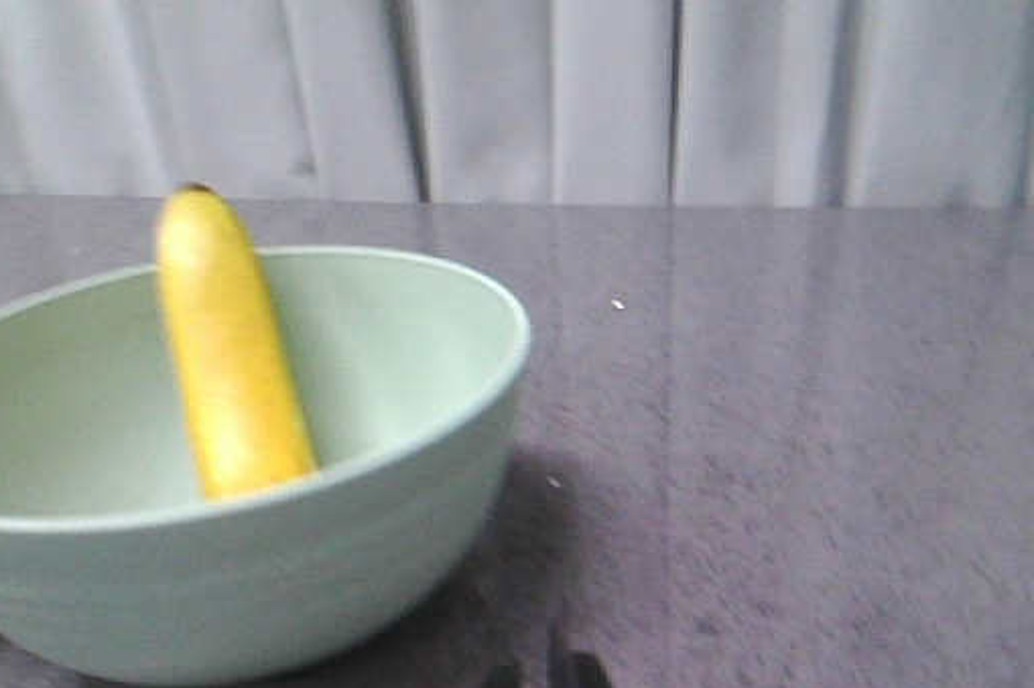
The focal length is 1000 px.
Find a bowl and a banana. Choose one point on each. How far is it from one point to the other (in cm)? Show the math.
Bowl: at (39, 475), depth ≈ 35.5 cm
Banana: at (248, 431), depth ≈ 34.2 cm
Gap in the image plane ≈ 7.8 cm
Depth gap = 35.5 - 34.2 = 1.3 cm
Total distance = √(gap in the image plane² + depth gap²) = √(7.8² + 1.3²) = 7.9 cm
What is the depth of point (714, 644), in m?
0.322
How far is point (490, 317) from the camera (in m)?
0.345
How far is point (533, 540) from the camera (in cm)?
37.9
